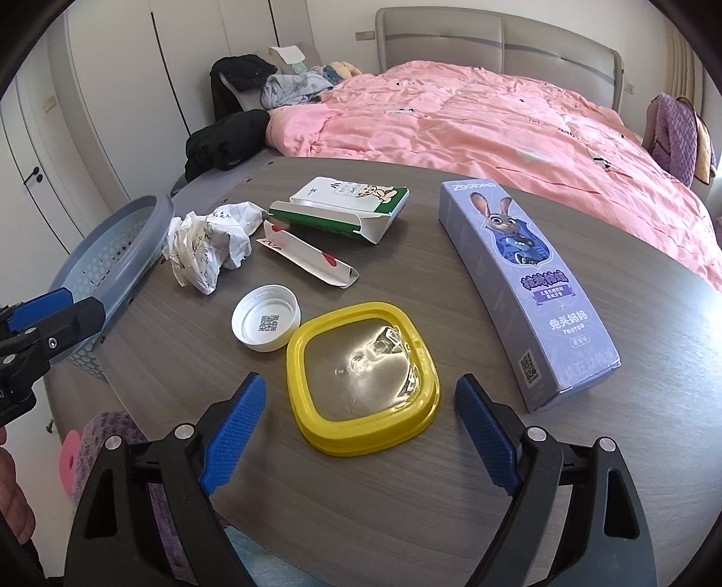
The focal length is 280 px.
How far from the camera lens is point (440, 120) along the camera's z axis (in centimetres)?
53.8

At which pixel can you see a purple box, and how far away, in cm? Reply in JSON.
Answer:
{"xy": [528, 288], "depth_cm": 11.1}

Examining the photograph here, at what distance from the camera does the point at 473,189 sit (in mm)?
161

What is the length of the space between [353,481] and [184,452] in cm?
7.2

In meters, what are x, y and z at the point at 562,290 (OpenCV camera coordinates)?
(0.096, -0.006, 0.108)

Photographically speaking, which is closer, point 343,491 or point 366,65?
point 343,491

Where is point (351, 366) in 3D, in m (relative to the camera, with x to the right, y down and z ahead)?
(-0.004, 0.027, 0.117)

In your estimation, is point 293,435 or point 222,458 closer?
point 222,458

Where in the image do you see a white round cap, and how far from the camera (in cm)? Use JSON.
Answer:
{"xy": [266, 322], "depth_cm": 15.5}

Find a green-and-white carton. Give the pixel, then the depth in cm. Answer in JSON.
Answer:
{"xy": [348, 208], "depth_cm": 17.1}

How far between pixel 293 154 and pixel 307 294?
0.502 meters

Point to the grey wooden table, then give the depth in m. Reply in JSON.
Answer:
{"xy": [181, 361], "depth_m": 0.146}

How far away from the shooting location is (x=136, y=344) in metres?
0.158

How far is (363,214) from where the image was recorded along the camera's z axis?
164 mm

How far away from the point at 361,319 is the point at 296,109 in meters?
0.745

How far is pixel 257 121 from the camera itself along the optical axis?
0.646 m

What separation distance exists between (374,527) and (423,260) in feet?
0.493

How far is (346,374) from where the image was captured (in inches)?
4.52

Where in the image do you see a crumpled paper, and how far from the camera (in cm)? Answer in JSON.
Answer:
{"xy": [206, 247], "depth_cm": 16.1}

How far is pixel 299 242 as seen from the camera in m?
0.173

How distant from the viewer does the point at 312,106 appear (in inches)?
25.20

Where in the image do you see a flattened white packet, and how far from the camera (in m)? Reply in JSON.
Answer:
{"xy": [307, 260], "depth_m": 0.172}

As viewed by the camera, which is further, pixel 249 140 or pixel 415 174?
pixel 249 140
